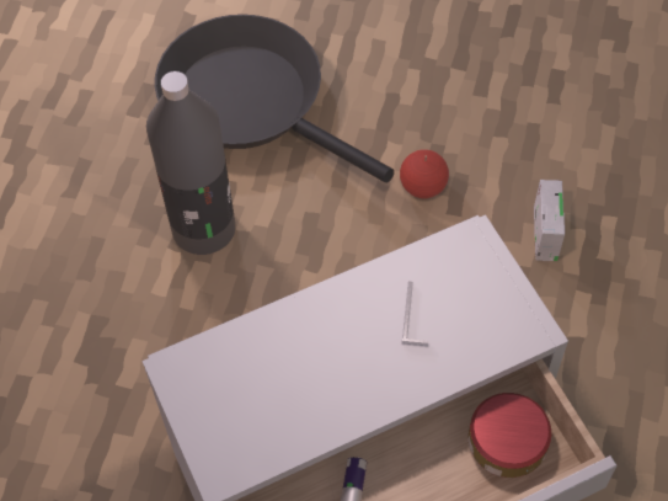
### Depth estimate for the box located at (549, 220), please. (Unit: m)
about 1.54 m

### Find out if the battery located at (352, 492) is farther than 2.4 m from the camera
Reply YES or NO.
NO

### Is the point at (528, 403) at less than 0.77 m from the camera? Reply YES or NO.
NO

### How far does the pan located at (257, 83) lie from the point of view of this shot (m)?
about 1.75 m

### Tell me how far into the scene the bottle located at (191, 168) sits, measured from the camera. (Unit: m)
about 1.43 m

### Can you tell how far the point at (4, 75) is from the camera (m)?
about 1.77 m

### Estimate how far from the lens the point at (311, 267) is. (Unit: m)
about 1.59 m

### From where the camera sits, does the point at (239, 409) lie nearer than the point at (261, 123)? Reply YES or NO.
YES

